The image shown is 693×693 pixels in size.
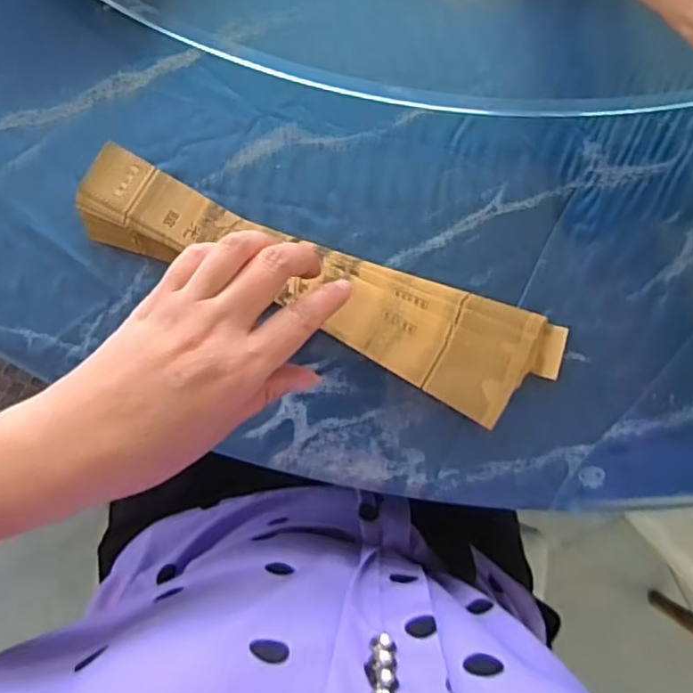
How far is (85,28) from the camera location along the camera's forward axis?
14.21 inches

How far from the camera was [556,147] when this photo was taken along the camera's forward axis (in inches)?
14.85

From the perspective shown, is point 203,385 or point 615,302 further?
point 615,302

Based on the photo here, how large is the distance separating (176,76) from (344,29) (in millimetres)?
107

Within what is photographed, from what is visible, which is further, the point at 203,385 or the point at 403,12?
the point at 403,12

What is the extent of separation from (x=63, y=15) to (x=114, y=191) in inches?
4.88

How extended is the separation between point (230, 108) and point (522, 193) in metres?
0.183

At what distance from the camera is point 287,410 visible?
36.4 centimetres

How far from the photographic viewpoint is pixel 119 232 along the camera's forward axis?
0.348 m

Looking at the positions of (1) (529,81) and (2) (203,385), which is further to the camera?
(1) (529,81)

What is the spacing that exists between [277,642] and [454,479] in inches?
5.34

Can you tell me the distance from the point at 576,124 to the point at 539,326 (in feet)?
0.420

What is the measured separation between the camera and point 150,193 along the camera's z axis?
0.345 m

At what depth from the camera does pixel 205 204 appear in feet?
1.134

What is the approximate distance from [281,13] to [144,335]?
0.226 meters

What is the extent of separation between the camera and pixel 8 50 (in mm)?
363

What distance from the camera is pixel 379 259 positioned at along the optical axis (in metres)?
0.369

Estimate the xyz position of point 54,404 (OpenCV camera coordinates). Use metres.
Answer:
(-0.124, 0.023, 0.265)

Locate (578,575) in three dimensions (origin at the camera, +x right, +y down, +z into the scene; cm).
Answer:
(38.8, 37.7, 113.1)

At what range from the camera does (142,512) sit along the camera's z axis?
0.580 metres

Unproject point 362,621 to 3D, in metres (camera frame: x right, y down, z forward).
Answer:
(0.006, 0.125, 0.310)
